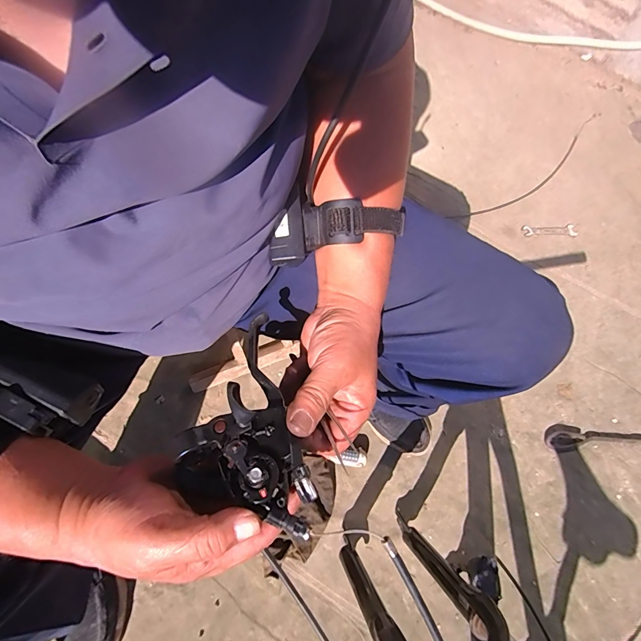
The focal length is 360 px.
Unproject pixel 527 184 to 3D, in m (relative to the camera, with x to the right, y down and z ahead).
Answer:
(0.581, -0.381, 1.009)

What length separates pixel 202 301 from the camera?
30.3 cm

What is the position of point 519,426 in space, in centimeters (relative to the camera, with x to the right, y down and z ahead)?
(41.9, 22.2, 75.7)

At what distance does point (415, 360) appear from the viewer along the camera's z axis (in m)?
0.359

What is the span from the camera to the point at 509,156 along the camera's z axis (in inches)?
41.70

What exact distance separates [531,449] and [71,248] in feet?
2.769

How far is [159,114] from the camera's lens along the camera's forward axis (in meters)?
0.165

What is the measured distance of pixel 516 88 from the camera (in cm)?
118.3

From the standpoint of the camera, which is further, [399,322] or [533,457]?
[533,457]

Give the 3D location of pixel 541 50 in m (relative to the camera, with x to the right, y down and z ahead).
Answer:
(0.757, -0.927, 1.236)

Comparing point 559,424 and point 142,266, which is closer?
point 142,266

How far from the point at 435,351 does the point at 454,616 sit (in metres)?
0.583

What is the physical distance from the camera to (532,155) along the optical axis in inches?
42.03

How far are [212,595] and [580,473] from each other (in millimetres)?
734

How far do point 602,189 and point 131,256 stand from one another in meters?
1.296

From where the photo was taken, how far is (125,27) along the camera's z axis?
0.384 ft

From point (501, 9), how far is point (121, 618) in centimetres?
195.7

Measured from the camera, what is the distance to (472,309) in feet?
1.011

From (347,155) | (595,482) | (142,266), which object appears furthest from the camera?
(595,482)

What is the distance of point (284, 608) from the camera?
61.7cm

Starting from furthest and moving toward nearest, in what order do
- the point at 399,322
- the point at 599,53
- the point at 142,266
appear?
the point at 599,53, the point at 399,322, the point at 142,266

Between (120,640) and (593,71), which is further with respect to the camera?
(593,71)

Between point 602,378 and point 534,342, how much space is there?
683 mm
